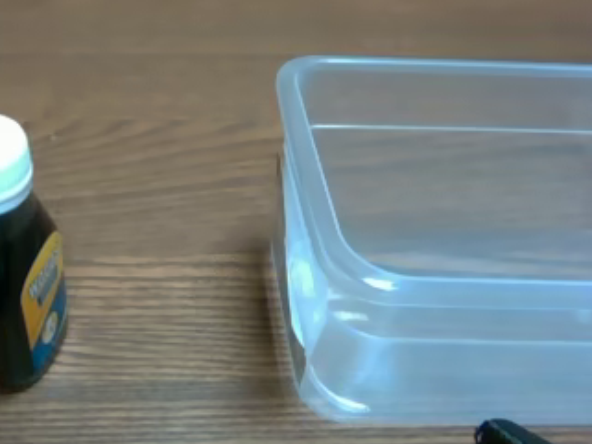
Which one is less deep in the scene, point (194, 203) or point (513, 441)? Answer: The nearer one is point (513, 441).
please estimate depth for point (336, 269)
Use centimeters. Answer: Depth: 17.9 cm.
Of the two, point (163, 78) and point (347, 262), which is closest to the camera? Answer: Point (347, 262) sits closer.
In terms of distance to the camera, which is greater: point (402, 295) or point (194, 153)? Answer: The more distant is point (194, 153).
